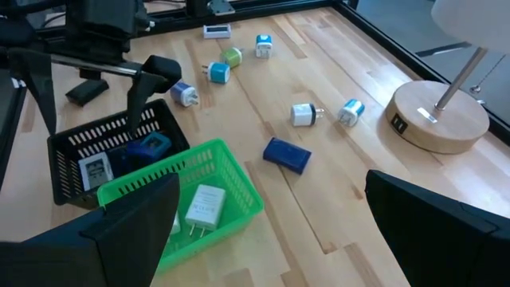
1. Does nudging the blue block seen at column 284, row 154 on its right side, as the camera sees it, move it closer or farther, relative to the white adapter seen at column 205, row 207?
closer
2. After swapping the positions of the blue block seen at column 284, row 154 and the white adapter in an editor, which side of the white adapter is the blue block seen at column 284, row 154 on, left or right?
left
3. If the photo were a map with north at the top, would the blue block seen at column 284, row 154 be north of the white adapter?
yes
